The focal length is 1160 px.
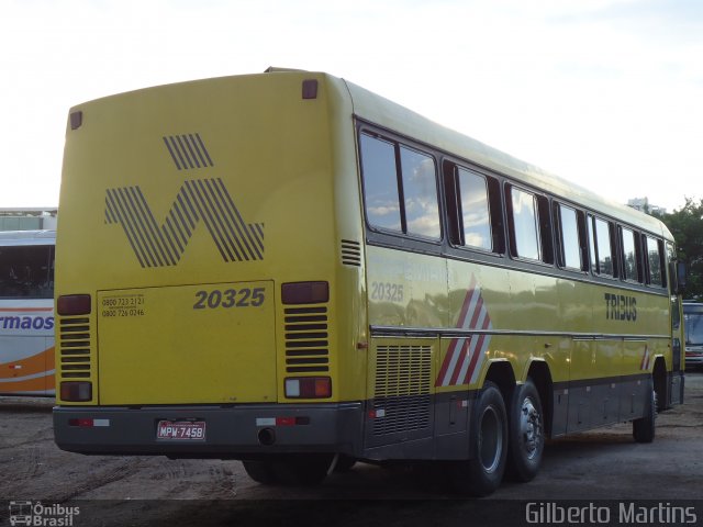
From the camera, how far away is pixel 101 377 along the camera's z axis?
8.93 m

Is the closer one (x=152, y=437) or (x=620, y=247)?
(x=152, y=437)

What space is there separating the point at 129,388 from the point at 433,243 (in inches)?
111

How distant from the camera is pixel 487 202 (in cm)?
1129

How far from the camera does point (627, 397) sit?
51.3ft

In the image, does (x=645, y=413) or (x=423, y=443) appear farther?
(x=645, y=413)

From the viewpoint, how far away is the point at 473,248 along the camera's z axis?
10789 millimetres

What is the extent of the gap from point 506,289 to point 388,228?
289 cm

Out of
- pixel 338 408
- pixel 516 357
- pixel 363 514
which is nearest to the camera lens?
pixel 338 408

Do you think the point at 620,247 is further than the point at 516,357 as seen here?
Yes

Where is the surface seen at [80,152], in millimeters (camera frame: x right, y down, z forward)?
(-2172, -894, 9336)

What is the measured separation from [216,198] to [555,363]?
5.46m

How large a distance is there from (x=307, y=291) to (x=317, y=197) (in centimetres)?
68

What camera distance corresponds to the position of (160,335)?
872 cm

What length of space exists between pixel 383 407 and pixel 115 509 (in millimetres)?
2809

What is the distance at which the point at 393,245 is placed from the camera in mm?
9000

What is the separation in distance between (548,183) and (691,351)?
34059 millimetres

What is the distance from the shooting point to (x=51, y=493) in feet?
36.3

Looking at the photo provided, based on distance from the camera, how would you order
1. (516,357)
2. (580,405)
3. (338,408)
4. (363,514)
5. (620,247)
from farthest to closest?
(620,247) → (580,405) → (516,357) → (363,514) → (338,408)

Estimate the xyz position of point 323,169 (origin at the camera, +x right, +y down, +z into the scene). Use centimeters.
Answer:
(-20, -67, 827)

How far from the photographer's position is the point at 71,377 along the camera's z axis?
908cm

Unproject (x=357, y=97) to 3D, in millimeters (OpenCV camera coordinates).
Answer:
(45, -1252, 8758)

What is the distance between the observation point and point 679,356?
61.2 ft
